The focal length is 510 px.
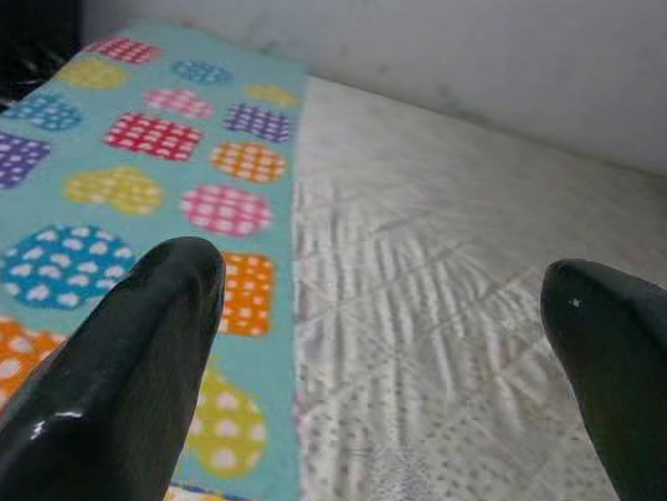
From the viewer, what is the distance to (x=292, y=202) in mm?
788

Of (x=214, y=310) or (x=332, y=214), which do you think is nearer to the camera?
(x=214, y=310)

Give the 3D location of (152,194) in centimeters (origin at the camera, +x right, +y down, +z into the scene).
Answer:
(-24.7, -7.7, 69.7)

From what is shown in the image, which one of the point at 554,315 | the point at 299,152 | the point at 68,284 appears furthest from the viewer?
the point at 299,152

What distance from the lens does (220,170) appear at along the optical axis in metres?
0.80

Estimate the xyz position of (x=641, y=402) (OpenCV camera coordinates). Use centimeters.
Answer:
(4.4, 2.1, 7.0)

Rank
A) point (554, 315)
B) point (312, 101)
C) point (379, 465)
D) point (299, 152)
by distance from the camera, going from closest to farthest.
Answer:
point (554, 315)
point (379, 465)
point (299, 152)
point (312, 101)

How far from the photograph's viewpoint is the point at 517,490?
484 mm

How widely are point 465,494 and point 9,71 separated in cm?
99.9

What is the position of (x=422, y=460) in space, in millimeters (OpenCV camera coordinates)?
(86, 201, 483)

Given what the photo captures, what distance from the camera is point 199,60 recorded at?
3.728 feet

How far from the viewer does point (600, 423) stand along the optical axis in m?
0.08

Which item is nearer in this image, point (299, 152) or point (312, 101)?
point (299, 152)

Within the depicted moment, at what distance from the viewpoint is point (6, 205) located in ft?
1.96

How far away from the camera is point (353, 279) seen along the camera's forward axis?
0.68m

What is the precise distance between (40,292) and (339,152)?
608mm

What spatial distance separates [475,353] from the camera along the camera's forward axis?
62.6cm

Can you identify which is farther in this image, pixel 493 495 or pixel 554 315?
pixel 493 495

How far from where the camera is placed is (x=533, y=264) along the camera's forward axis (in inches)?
33.60

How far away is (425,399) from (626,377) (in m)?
0.49

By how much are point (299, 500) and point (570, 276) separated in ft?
1.29

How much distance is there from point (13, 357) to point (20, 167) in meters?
0.32

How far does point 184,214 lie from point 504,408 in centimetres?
46.8
